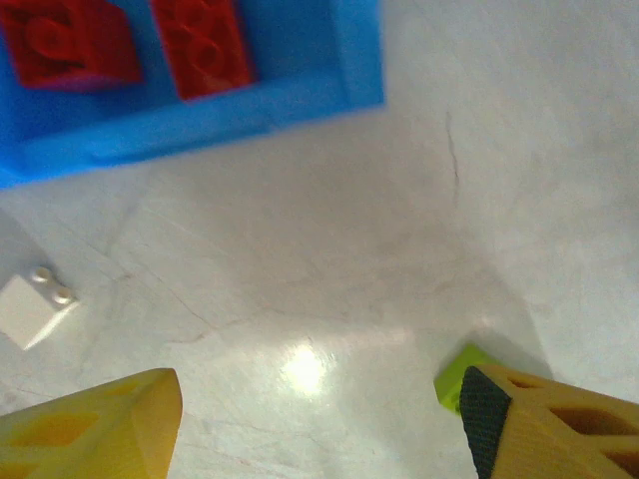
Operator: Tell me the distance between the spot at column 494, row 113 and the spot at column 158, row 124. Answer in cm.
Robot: 14.4 centimeters.
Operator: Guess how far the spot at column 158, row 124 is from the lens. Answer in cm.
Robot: 14.2 centimeters.
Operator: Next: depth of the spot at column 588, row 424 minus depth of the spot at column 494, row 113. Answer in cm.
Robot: -10.6 centimeters.
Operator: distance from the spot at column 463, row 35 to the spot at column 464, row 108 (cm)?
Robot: 3.1 centimeters.
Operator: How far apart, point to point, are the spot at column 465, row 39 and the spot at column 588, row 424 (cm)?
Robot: 15.9 centimeters.
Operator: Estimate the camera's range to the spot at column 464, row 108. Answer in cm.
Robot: 17.8 centimeters.
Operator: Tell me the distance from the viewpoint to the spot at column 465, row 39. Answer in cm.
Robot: 17.1 centimeters.
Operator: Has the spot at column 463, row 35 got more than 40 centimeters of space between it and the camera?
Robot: No.
